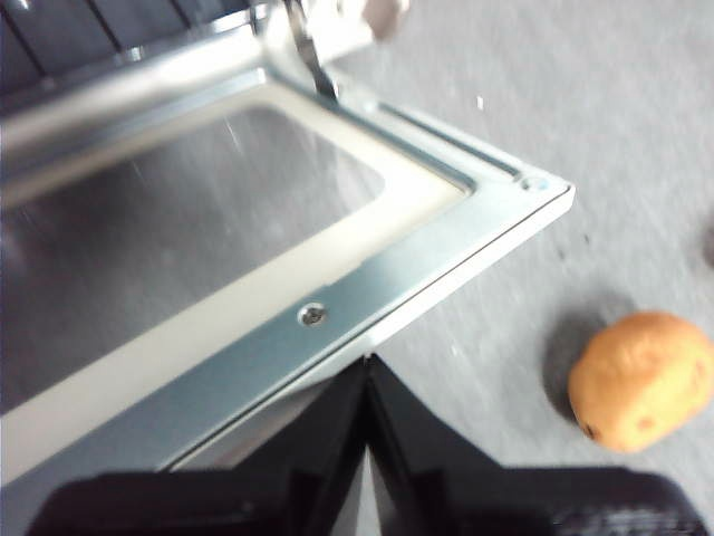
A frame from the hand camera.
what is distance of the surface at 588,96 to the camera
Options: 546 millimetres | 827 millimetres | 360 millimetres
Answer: 360 millimetres
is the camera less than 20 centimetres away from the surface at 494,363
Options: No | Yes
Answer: No
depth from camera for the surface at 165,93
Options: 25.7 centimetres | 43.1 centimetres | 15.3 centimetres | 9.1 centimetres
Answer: 25.7 centimetres
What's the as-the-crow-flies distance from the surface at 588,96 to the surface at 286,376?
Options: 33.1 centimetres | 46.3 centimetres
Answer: 33.1 centimetres
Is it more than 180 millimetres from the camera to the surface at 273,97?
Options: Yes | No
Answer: Yes
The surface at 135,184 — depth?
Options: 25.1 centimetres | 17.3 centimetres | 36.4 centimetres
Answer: 25.1 centimetres
